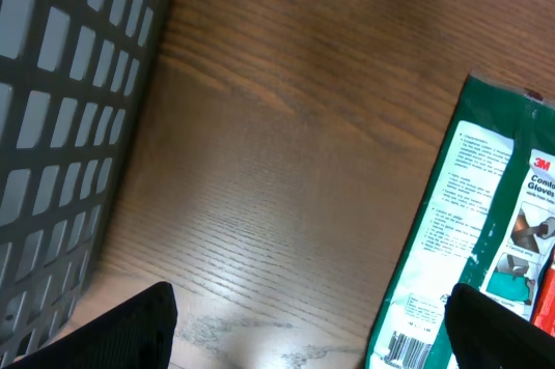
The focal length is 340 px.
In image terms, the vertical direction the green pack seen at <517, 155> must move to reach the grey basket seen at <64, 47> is up.
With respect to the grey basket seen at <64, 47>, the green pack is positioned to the right in the frame.
